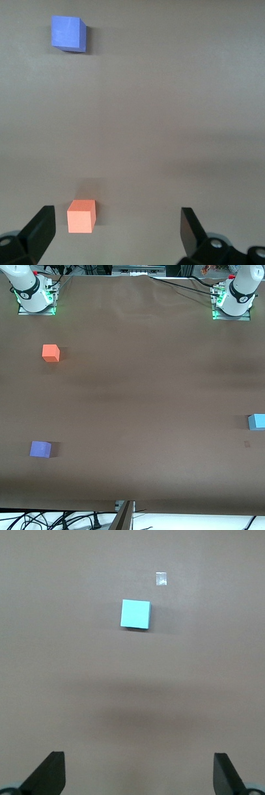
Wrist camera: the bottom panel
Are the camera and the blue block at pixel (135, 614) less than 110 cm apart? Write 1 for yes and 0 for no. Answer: 1
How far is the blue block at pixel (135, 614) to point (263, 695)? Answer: About 37.8 cm.
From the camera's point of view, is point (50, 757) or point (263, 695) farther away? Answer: Point (263, 695).
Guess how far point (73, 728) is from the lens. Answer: About 67.9 cm.
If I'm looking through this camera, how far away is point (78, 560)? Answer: About 61.0 cm.
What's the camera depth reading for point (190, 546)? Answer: About 57.6 cm.
